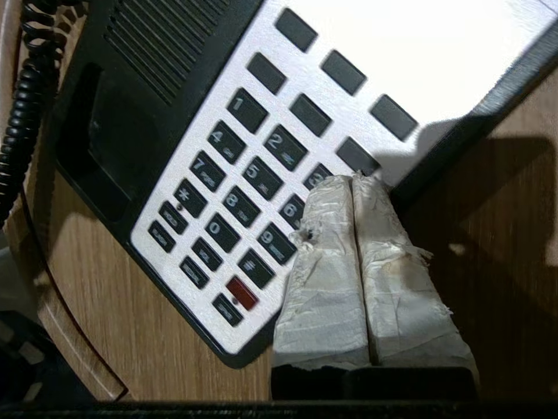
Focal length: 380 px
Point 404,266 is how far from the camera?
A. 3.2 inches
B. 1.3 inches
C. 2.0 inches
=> A
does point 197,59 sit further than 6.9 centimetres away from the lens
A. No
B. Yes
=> B
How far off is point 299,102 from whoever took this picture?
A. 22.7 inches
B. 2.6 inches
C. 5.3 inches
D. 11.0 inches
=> C
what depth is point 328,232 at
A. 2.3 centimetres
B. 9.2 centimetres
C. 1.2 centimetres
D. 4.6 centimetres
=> B
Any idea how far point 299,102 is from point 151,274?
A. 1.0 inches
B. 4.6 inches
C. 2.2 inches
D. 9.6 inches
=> B
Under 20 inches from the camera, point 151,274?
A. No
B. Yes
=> B
